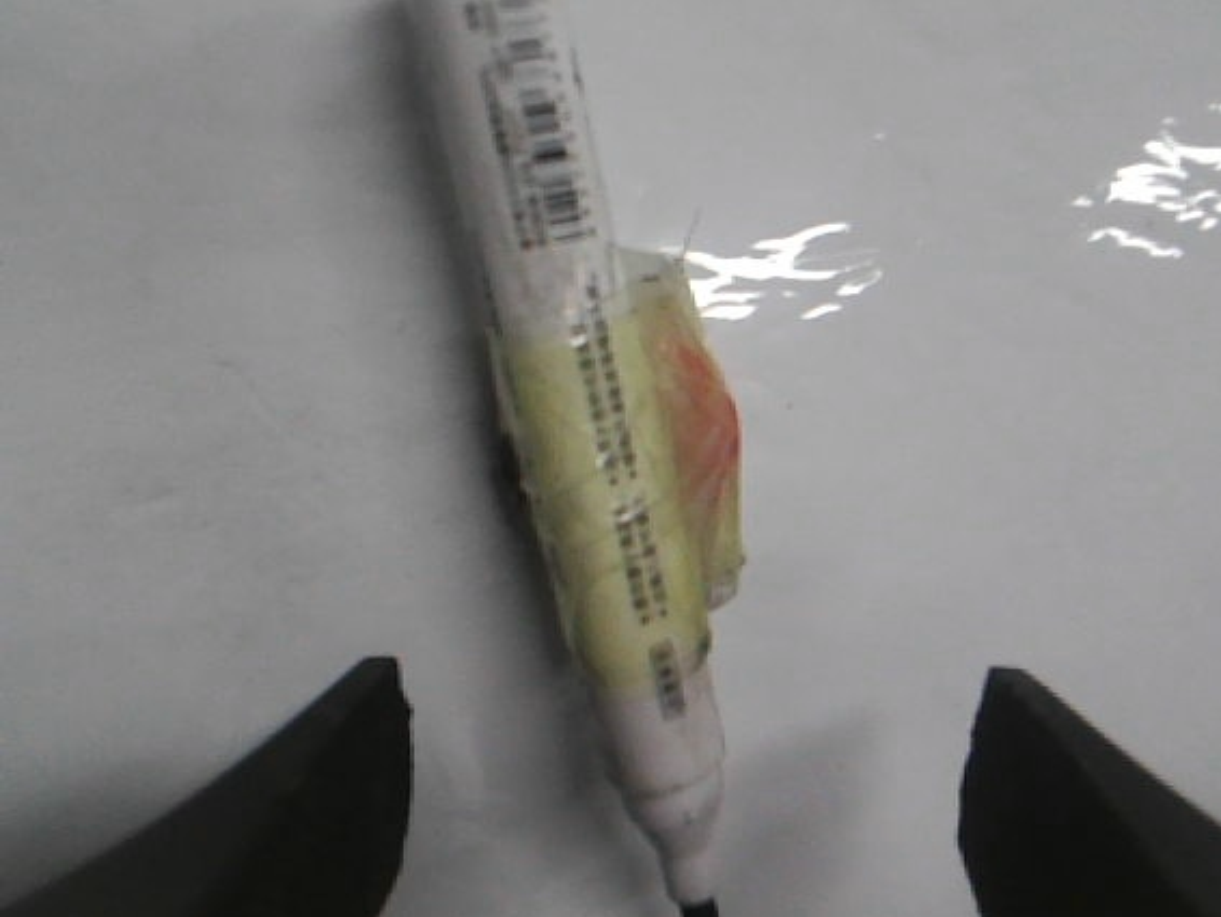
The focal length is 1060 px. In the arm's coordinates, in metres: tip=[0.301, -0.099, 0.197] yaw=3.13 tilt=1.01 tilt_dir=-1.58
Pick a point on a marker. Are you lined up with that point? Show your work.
Marker: pixel (615, 404)
Spot straight below the gripper: (682, 794)
Offset right in the picture ≈ -0.009 m
Offset up in the picture ≈ 0.031 m
Picture right, in the arm's axes = (cos(yaw), sin(yaw)) = (cos(3.13), sin(3.13)) = (-1.000, 0.012)
Picture up, in the arm's axes = (-sin(yaw), cos(yaw)) = (-0.012, -1.000)
Move = offset right * picture right + offset up * picture up = -0.009 * (-1.000, 0.012) + 0.031 * (-0.012, -1.000) = (0.009, -0.031) m
New position = tip + move = (0.301, -0.099) + (0.009, -0.031) = (0.310, -0.130) m
Distance to move = sqrt(0.009^2 + (-0.031)^2) = 0.032 m
Lined up (within 0.02 m)? 0.032 >= 0.02, so no
